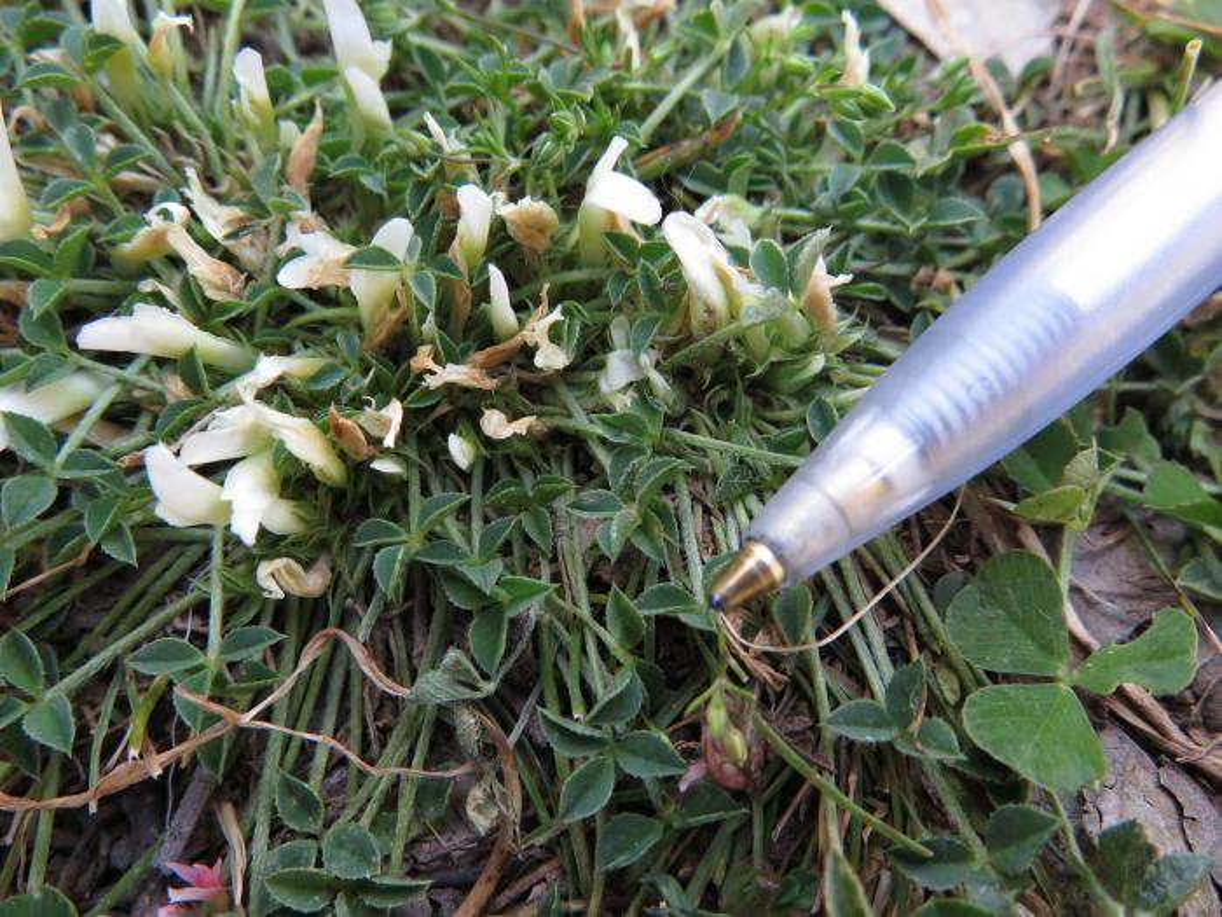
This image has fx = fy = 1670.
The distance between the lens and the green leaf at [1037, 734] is 10.1 cm.
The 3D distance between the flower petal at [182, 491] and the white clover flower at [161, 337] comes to 1.2 cm.
